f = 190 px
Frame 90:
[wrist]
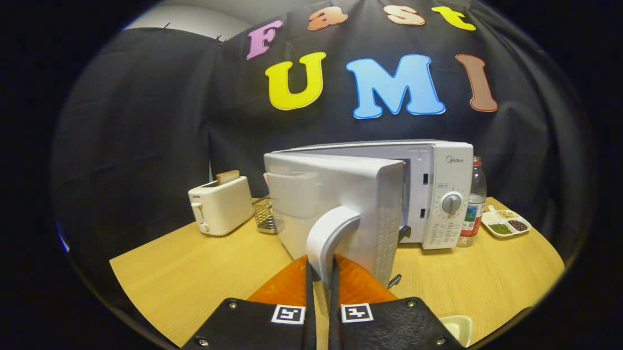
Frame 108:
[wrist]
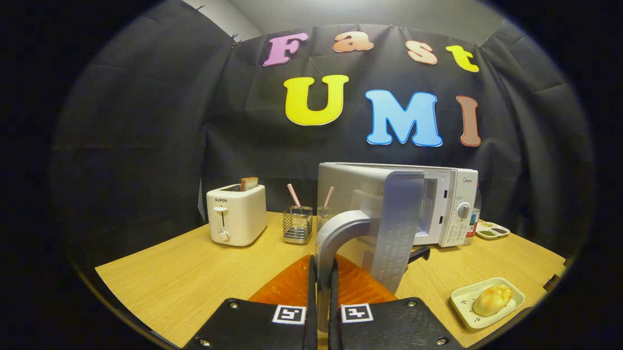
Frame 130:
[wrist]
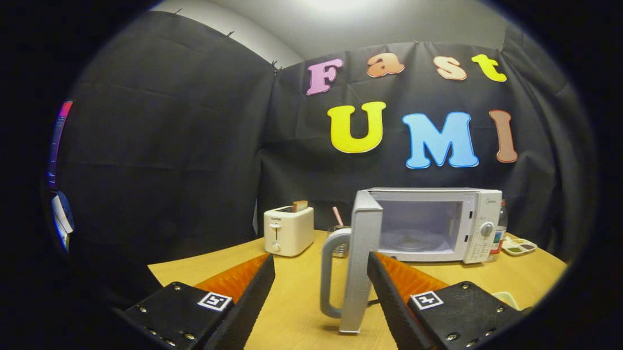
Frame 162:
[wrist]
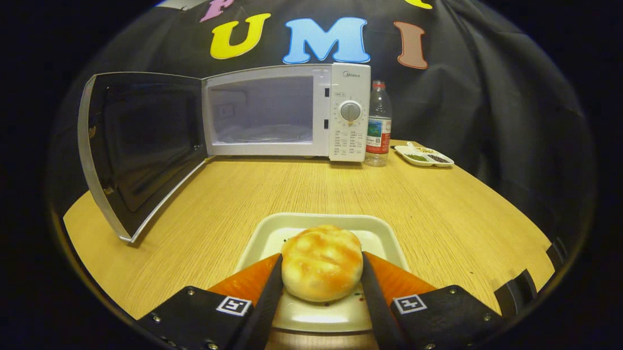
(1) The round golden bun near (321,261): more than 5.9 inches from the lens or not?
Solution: No.
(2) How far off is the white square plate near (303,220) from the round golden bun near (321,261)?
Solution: 4.0 inches.
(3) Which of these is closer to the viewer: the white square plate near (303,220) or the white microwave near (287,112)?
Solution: The white square plate.
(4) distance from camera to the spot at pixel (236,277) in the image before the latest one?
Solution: 3.8 inches.
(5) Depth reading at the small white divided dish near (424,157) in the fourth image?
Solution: 17.7 inches.
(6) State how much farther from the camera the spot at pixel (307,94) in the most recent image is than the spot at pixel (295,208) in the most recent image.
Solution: 4.1 inches.
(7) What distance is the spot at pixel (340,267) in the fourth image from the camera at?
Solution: 4.1 inches.
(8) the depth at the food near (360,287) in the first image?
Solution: 3.3 inches.
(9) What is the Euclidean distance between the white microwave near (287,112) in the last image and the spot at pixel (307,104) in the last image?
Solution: 1.9 inches.
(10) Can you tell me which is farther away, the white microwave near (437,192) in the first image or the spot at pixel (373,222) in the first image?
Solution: The white microwave near (437,192) in the first image.
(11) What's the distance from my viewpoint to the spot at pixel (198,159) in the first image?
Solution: 35.6 inches.
